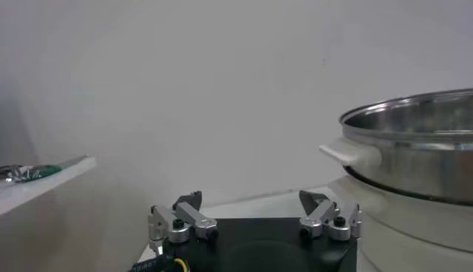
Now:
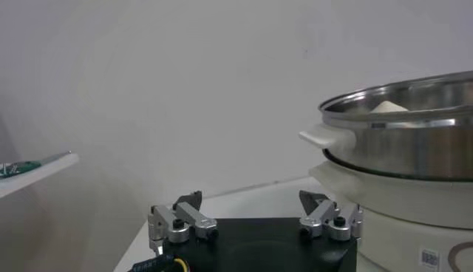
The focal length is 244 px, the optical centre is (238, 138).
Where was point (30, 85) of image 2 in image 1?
[51, 89]
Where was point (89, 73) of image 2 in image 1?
[108, 78]
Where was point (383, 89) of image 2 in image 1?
[407, 101]
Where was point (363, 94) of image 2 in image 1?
[387, 105]
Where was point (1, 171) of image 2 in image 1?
[25, 174]
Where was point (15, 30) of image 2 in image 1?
[40, 36]
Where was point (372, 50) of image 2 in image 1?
[392, 59]
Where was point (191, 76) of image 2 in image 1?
[208, 83]
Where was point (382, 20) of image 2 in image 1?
[403, 28]
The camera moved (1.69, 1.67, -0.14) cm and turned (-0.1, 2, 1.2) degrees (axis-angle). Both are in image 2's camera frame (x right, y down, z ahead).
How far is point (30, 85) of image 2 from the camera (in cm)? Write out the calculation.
Same point in image 1: (51, 89)
Lens distortion: small
With the camera's turn undone = (51, 89) rotated by (0.1, -2, -1.2) degrees = (36, 91)
Parallax in x = 36 − 30 = 6 px, too small to triangulate
Estimated depth ≈ 60.4 cm
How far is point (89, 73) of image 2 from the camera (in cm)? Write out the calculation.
Same point in image 1: (108, 78)
Lens distortion: small
With the camera's turn undone = (108, 78) rotated by (0.1, -2, -1.2) degrees = (96, 79)
Parallax in x = 96 − 89 = 7 px, too small to triangulate
Estimated depth ≈ 60.1 cm
